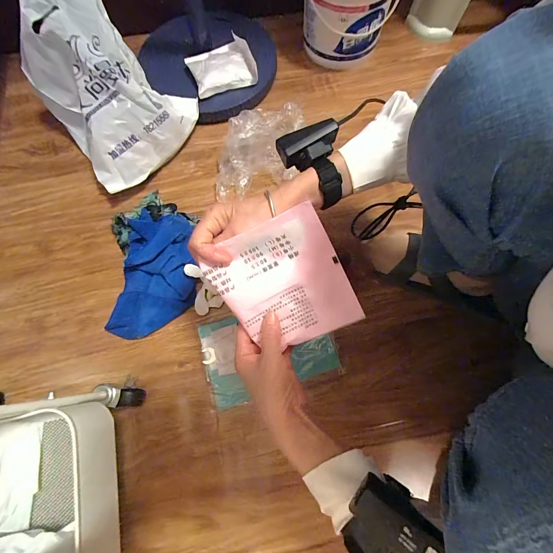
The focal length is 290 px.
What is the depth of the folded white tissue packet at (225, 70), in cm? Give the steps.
Edges: (194, 80), (253, 57)
Real span ≈ 13.3 cm
Apparent span = √((253 − 194)² + (80 − 57)²) = 63 px
Distance from the camera = focal length × real span / apparent span = 290 × 13.3 / 63 = 61.2 cm
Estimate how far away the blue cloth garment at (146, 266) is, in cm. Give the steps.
Edges: (153, 192), (143, 338)
Real span ≈ 26.4 cm
Apparent span = √((153 − 143)² + (338 − 192)²) = 146 px
Distance from the camera = focal length × real span / apparent span = 290 × 26.4 / 146 = 52.4 cm
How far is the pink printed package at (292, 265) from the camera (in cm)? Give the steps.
Edges: (255, 226), (310, 340)
Real span ≈ 14.4 cm
Apparent span = √((310 − 255)² + (340 − 226)²) = 127 px
Distance from the camera = focal length × real span / apparent span = 290 × 14.4 / 127 = 32.9 cm
